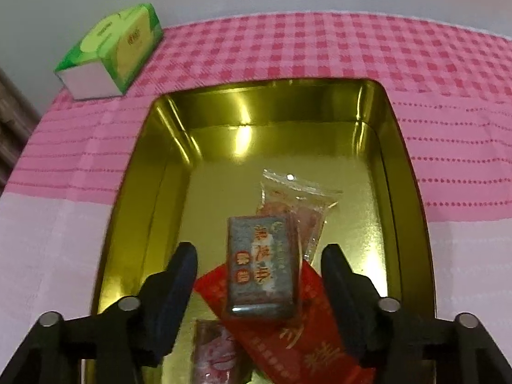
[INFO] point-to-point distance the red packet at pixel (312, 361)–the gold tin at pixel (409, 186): 10.7 centimetres
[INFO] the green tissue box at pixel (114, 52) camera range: 27.4 centimetres
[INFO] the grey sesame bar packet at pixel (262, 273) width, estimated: 3.4 centimetres
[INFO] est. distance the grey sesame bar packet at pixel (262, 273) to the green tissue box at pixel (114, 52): 29.1 centimetres
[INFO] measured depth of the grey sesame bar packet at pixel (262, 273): 12.0 centimetres
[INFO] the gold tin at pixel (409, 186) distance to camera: 14.6 centimetres
